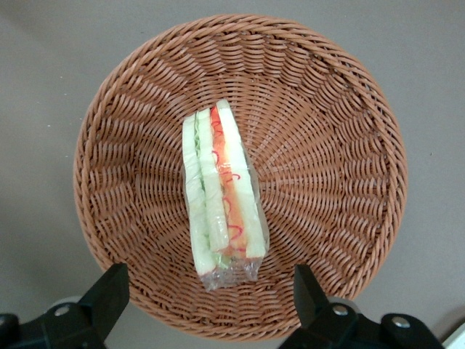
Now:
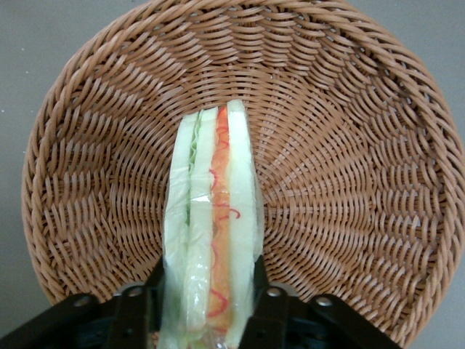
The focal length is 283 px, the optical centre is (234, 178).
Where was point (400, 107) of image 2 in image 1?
[349, 96]
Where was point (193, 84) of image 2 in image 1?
[193, 92]
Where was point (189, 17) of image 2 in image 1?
[186, 44]
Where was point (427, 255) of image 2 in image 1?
[381, 206]
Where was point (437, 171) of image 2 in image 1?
[381, 141]
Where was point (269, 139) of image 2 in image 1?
[254, 129]
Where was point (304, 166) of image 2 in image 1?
[284, 147]
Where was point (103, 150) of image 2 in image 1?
[128, 149]
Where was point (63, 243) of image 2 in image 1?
[105, 220]
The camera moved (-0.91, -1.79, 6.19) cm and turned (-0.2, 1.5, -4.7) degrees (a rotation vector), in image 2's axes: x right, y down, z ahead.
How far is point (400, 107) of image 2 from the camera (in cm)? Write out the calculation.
Match in image 1: (349, 96)
Lens distortion: small
Corrected for the turn = (349, 96) rotated by (0.2, -1.5, 4.7) degrees = (347, 105)
Disparity in x = 347 − 400 = -53 px
Pixels from centre = 347 − 234 = 113 px
Depth = (focal length × move right − pixels from centre × move ahead) ÷ disparity = (283 × (-0.91) − 113 × 6.19) ÷ (-53) = (-257.53 − 699.47) ÷ (-53) = -957 ÷ (-53) = 18.1 cm
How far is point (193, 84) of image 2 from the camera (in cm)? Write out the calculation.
Match in image 1: (193, 92)
Lens distortion: small
Corrected for the turn = (193, 92) rotated by (0.2, -1.5, 4.7) degrees = (193, 87)
Disparity in y = 87 − 84 = 3 px, too small to triangulate
Estimated depth ≈ 21.1 cm
